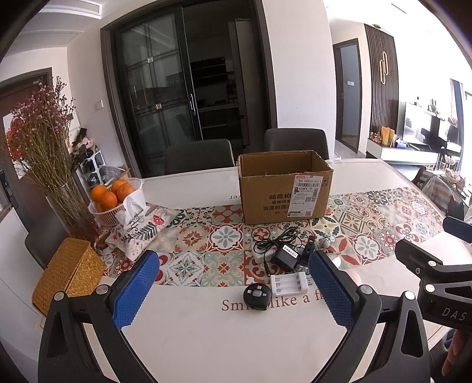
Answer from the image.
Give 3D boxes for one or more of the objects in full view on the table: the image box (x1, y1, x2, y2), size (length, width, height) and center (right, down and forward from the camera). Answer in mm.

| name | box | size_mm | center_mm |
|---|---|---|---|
| white battery charger | [271, 272, 308, 296] | [73, 46, 17] | [110, 190, 326] |
| black power adapter | [271, 244, 299, 272] | [50, 43, 44] | [110, 148, 367] |

